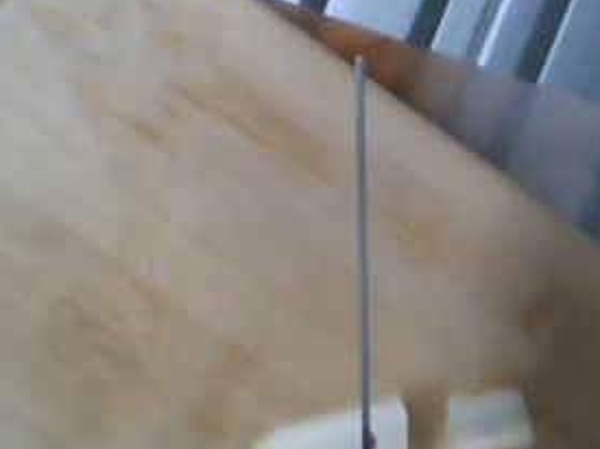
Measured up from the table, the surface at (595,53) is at 0.0 cm.
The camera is 34.7 cm above the table.
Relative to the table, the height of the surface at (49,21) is 1.8 cm.
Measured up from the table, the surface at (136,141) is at 1.8 cm.
